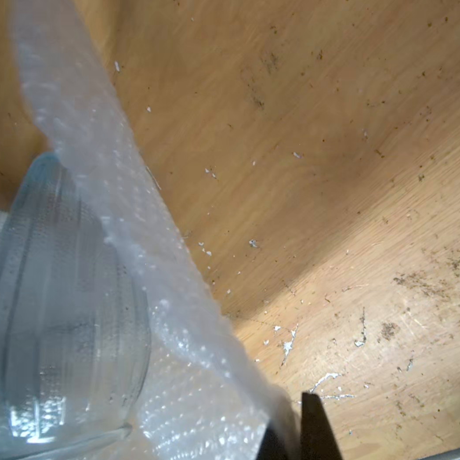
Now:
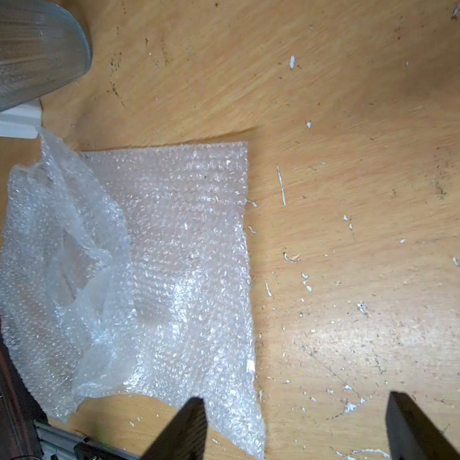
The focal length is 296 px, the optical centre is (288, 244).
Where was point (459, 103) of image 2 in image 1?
[236, 27]
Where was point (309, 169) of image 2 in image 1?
[163, 145]
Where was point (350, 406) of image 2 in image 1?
[285, 343]
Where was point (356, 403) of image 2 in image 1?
[287, 336]
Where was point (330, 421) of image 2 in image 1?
[276, 370]
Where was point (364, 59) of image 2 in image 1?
[161, 33]
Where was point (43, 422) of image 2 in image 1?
out of view
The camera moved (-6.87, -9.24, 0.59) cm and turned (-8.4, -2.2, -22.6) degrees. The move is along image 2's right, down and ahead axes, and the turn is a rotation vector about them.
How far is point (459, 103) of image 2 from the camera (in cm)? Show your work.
Same point in image 1: (236, 27)
Lens distortion: small, but non-square pixels can throw off triangulation
Estimated depth: about 17.7 cm
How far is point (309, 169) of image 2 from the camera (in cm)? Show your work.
Same point in image 1: (163, 145)
Lens distortion: small, but non-square pixels can throw off triangulation
Estimated depth: about 23.2 cm
